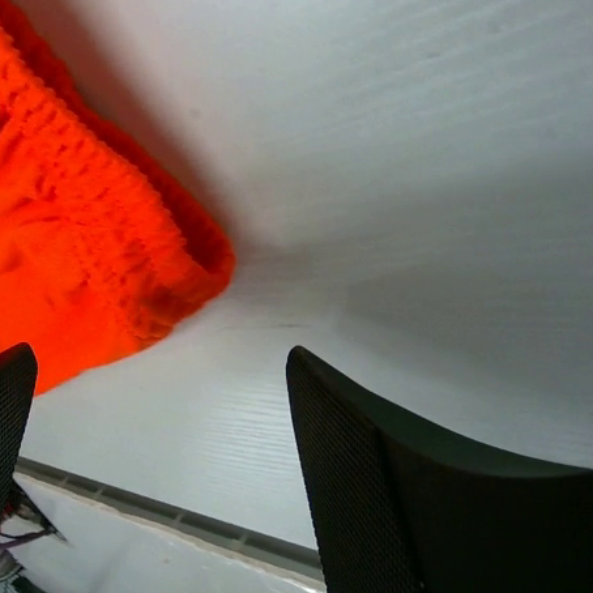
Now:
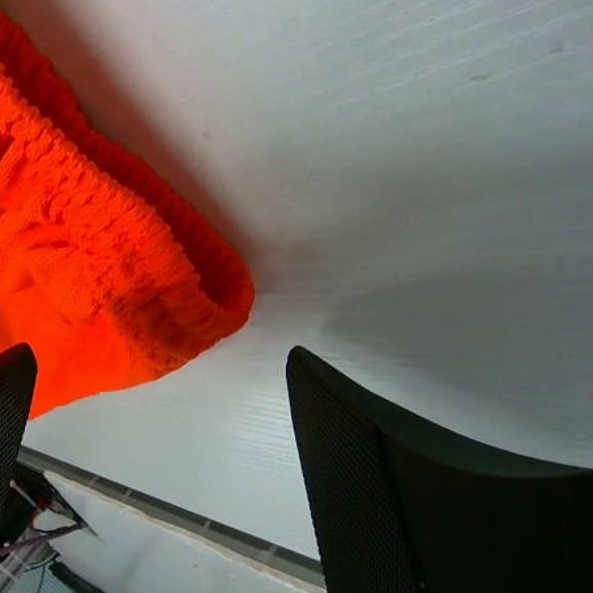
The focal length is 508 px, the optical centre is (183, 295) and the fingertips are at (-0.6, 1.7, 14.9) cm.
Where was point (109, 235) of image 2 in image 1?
[101, 204]
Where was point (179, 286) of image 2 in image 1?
[167, 249]
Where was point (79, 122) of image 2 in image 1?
[75, 100]
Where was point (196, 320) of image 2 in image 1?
[181, 282]
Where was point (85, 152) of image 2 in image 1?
[84, 122]
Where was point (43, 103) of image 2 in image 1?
[45, 77]
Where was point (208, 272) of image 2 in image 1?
[194, 237]
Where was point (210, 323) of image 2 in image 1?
[195, 285]
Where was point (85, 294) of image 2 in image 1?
[75, 264]
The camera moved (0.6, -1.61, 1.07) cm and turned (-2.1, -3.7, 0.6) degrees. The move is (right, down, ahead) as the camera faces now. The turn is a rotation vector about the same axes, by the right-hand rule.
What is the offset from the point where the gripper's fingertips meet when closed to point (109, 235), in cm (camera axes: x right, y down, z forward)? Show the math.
In image 1: (101, 204)
Lens distortion: small
With the camera's turn undone = (101, 204) rotated by (2.1, 3.7, -0.6) degrees = (133, 186)
Shift in y = 186 - 235 = -49 px
Pixels from centre = 186 - 295 = -109 px
Depth = (focal length × move down - pixels from centre × move ahead) / shift = (508 × (-1.61) - (-109) × 1.07) / (-49) = (-817.88 - (-116.63)) / (-49) = -701.25 / (-49) = 14.3 cm
Right of the camera = (x - centre x) × depth / focal length = (109 - 183) × 14.3 / 508 = -2.1 cm
Down from the camera = (y - centre y) × depth / focal length = (235 - 295) × 14.3 / 508 = -1.7 cm
From the fingertips = (right, down, depth) - fingertips = (-2.1, -1.7, 14.3) - (-0.6, 1.7, 14.9) = (-1.5, -3.4, -0.6) cm
If I closed now, would that point be between the fingertips? no
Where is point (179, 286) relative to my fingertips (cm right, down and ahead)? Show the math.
In image 1: (167, 249)
Lens distortion: small
With the camera's turn undone = (167, 249) rotated by (2.1, 3.7, -0.6) degrees = (199, 230)
Shift in y = 230 - 286 = -56 px
Pixels from centre = 230 - 295 = -65 px
Depth = (focal length × move down - pixels from centre × move ahead) / shift = (508 × (-1.61) - (-65) × 1.07) / (-56) = (-817.88 - (-69.55)) / (-56) = -748.33 / (-56) = 13.4 cm
Right of the camera = (x - centre x) × depth / focal length = (179 - 183) × 13.4 / 508 = -0.1 cm
Down from the camera = (y - centre y) × depth / focal length = (286 - 295) × 13.4 / 508 = -0.2 cm
From the fingertips = (right, down, depth) - fingertips = (-0.1, -0.2, 13.4) - (-0.6, 1.7, 14.9) = (0.5, -1.9, -1.5) cm
If I closed now, would that point be between the fingertips? no
